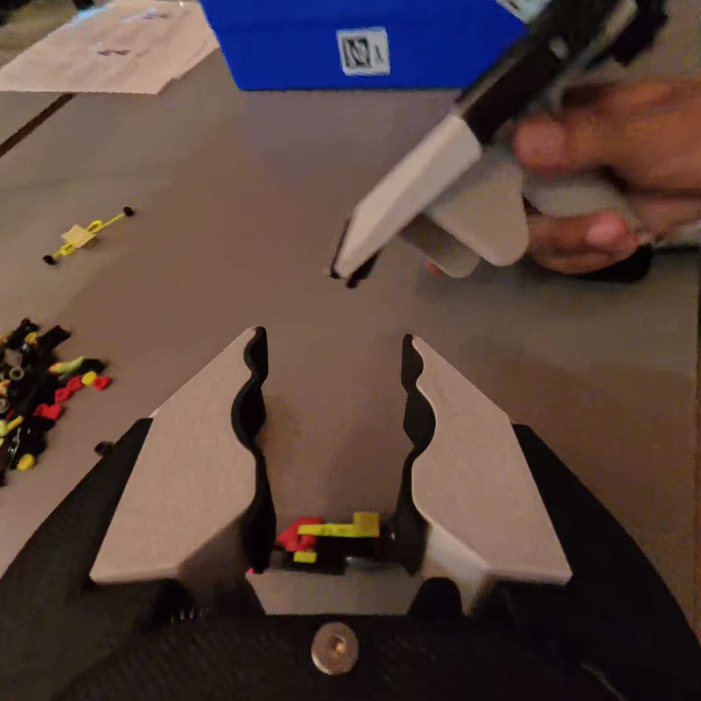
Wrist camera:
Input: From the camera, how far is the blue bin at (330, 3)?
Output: Looks like 31.2 cm.
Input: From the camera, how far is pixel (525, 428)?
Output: Looks like 9.1 cm.
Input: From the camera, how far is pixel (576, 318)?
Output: Looks like 21.3 cm.
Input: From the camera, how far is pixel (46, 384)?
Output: Looks like 22.7 cm.
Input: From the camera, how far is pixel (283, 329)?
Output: Looks like 23.5 cm.
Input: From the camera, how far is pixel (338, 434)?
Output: Looks like 19.4 cm.
